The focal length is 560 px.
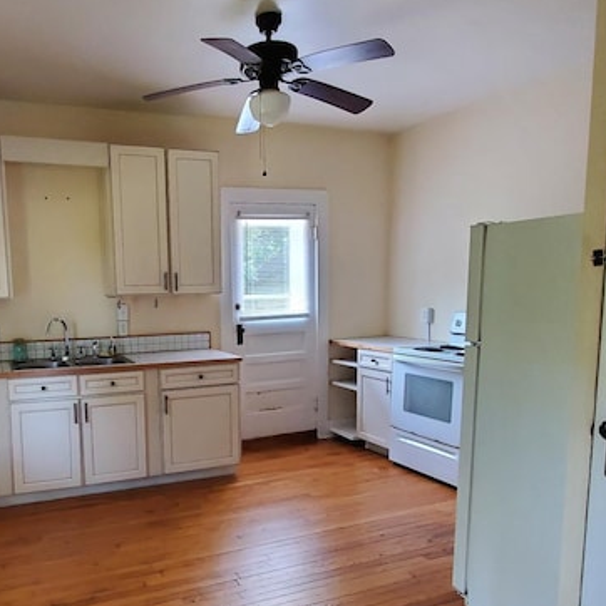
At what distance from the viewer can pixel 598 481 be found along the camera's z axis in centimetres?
160

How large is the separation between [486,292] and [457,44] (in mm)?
1789

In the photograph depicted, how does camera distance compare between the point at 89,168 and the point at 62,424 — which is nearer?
the point at 62,424

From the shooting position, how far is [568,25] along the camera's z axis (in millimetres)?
3322

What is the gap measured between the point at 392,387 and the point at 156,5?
119 inches

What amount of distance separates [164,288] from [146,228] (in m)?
0.46

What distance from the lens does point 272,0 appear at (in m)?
2.77

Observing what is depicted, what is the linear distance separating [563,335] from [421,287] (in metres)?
3.03

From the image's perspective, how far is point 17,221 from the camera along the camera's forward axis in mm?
3871

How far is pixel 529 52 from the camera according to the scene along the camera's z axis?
3681 mm

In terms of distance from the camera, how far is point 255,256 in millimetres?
4891

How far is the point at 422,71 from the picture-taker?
3.88 meters

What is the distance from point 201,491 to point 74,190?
7.93 ft

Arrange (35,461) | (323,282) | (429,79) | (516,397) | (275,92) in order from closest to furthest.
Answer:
(516,397) → (275,92) → (35,461) → (429,79) → (323,282)

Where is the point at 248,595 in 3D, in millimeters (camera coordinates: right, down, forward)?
(-252, 1362, 2453)

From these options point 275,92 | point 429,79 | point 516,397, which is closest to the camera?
point 516,397

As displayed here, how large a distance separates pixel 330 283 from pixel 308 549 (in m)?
2.72

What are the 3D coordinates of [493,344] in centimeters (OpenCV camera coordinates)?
(74, 18, 235)

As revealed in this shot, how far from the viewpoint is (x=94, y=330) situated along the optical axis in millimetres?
4138

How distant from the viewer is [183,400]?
3854 millimetres

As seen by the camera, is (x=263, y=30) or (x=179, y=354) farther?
(x=179, y=354)

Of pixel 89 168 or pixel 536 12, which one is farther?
pixel 89 168

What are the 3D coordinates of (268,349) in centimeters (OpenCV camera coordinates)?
(-32, 42, 494)
